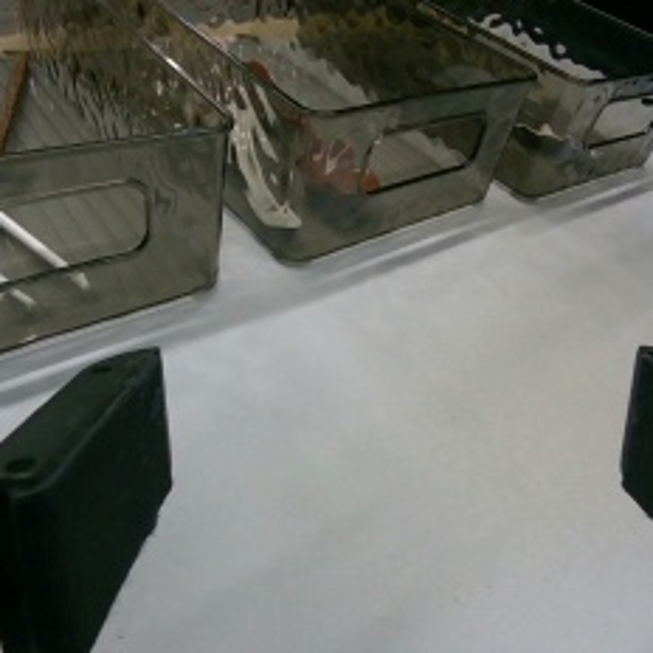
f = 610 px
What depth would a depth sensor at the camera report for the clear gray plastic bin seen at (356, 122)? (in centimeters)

Around 24.8 cm.

